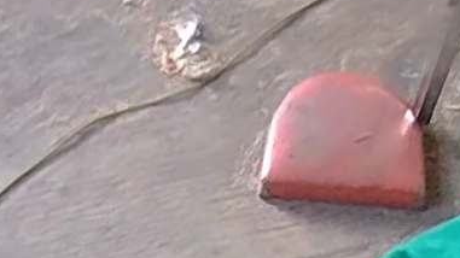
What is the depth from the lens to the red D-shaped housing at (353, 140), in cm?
120.7
